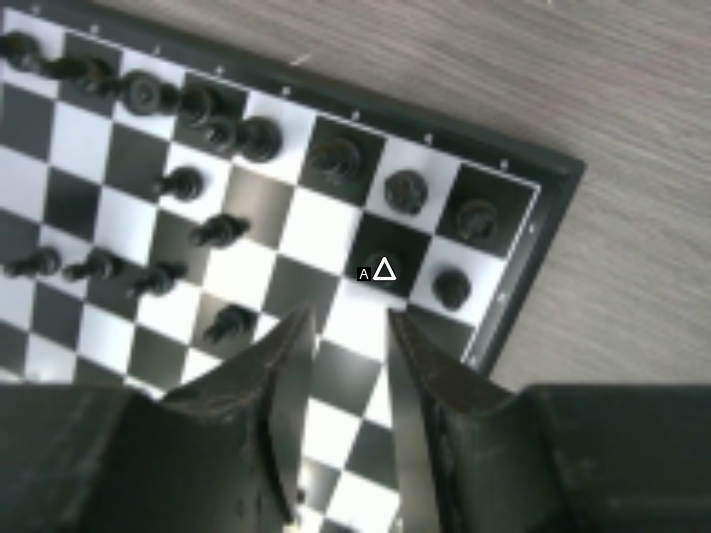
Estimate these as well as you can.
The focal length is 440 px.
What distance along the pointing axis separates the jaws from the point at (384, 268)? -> 3.7 cm.
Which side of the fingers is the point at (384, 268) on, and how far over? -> 1.4 cm to the right.
